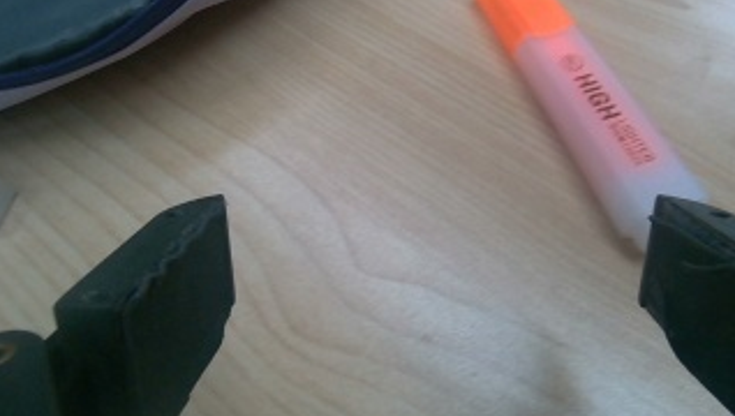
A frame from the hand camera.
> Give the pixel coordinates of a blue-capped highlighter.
can't see any blue-capped highlighter
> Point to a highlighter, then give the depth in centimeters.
(578, 98), 15.3 centimeters
